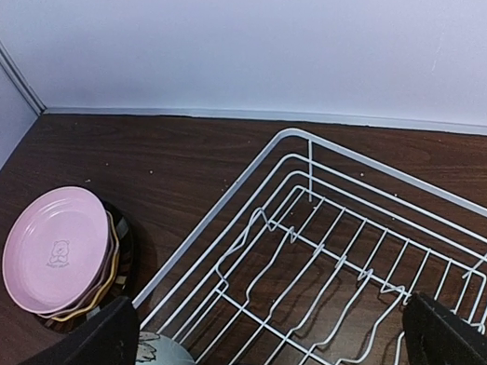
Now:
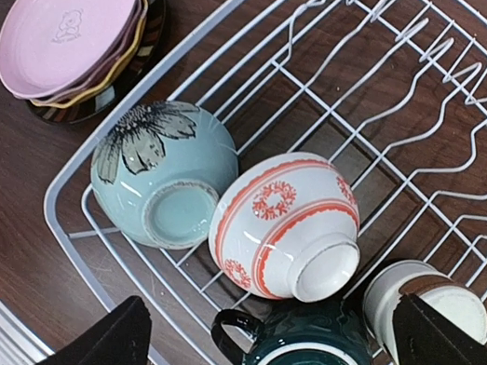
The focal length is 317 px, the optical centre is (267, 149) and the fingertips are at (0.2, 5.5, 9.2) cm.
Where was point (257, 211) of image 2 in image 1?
out of view
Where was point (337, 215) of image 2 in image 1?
out of view
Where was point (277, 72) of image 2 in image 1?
[223, 294]
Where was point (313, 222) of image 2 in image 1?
out of view
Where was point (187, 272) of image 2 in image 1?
out of view
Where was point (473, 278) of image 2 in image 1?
out of view
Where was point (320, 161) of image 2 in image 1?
out of view
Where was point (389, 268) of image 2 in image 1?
out of view
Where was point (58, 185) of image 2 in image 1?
out of view
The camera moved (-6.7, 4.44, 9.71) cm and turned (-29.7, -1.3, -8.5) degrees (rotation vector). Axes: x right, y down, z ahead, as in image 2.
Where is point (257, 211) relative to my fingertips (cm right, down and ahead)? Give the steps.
Match in image 1: out of view, so can't triangulate
Estimated depth ≈ 18.2 cm
Right of the camera = (x - centre x) · depth / focal length = (257 - 267) · 18.2 / 317 = -0.6 cm
Down from the camera = (y - centre y) · depth / focal length = (211 - 149) · 18.2 / 317 = 3.6 cm
From the fingertips = (right, down, depth) - fingertips = (-0.6, 3.6, 18.2) - (0.2, 5.5, 9.2) = (-0.8, -1.9, 9.0) cm
Between the fingers? no
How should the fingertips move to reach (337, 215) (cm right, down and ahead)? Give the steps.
Match in image 1: out of view, so can't triangulate
Estimated depth ≈ 18.8 cm
Right of the camera ≈ 4.3 cm
Down from the camera ≈ 4.0 cm
From the fingertips = (right, down, depth) - fingertips = (4.3, 4.0, 18.8) - (0.2, 5.5, 9.2) = (4.1, -1.5, 9.6) cm
Between the fingers? no
